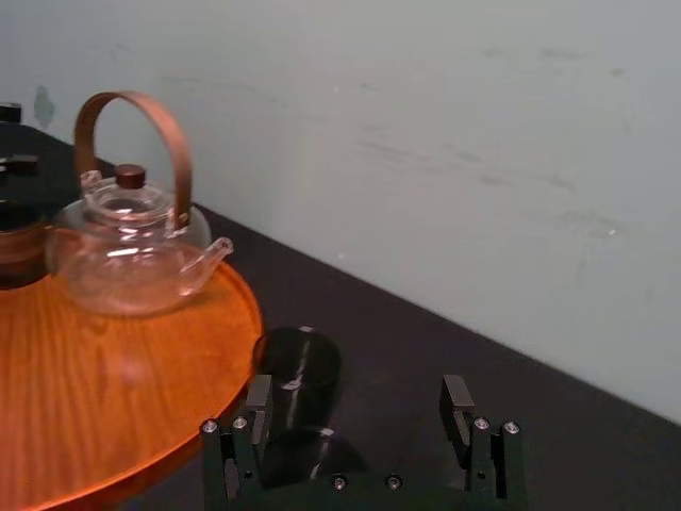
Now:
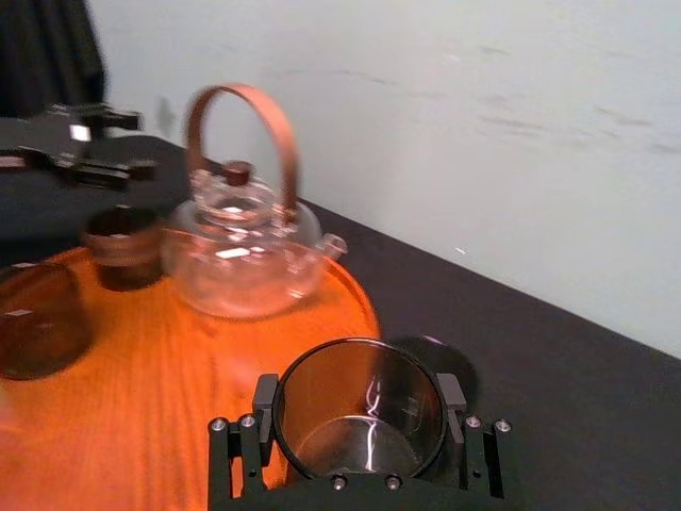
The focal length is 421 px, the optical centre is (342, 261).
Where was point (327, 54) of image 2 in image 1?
[222, 68]
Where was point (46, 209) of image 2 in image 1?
out of view
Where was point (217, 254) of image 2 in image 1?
[106, 254]
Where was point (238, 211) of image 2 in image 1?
[129, 212]
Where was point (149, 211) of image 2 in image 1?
[29, 208]
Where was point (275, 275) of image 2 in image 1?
[165, 274]
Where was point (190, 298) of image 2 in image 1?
[76, 296]
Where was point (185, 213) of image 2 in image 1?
[73, 212]
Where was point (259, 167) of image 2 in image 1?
[151, 171]
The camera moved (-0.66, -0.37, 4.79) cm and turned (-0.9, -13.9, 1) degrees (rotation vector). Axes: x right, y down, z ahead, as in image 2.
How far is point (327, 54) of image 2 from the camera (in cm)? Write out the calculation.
In image 1: (222, 68)
Lens distortion: small
Without the rotation = (222, 68) rotated by (0.9, 13.9, -1) degrees = (324, 69)
Disparity in y = 69 - 54 = 15 px
Pixels from centre = 69 - 261 = -192 px
Depth = (focal length · move down - pixels from centre · move ahead) / disparity = (421 · (-0.37) - (-192) · 4.79) / 15 = (-155.77 - (-919.68)) / 15 = 763.91 / 15 = 50.9 cm
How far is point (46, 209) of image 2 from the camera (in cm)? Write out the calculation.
In image 1: out of view, so can't triangulate
Depth ≈ 54.3 cm
